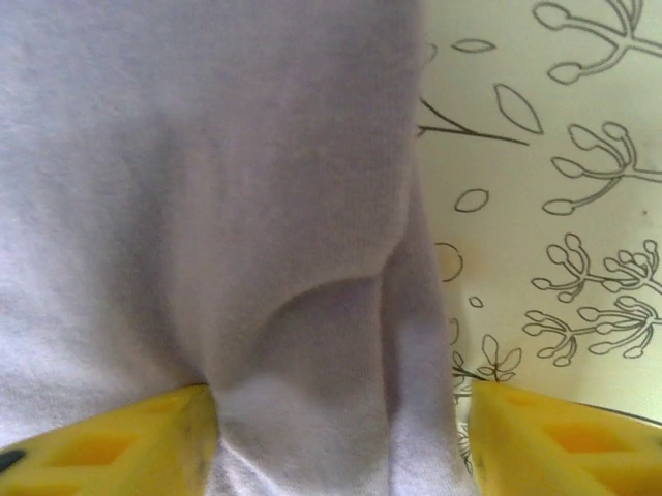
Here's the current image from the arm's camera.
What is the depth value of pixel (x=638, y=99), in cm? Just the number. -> 6.5
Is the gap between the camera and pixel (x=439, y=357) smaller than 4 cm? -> No.
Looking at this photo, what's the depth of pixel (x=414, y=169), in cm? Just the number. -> 6.9
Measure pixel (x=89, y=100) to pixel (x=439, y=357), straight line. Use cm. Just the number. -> 8.1
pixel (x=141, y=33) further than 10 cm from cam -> No.
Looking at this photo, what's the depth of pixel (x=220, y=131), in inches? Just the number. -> 2.8
